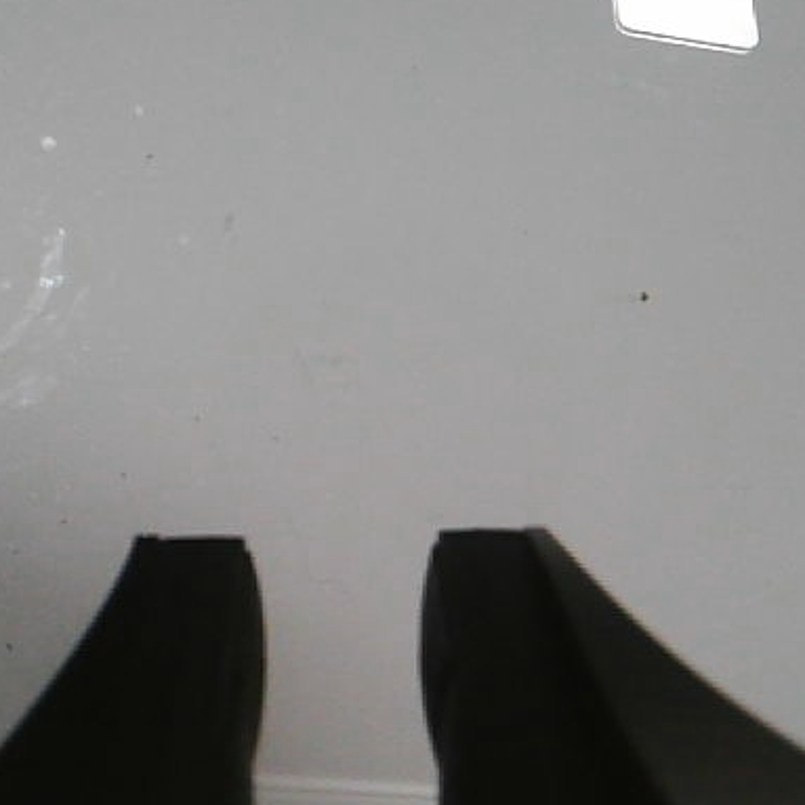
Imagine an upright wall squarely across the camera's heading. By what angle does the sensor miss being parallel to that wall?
62 deg

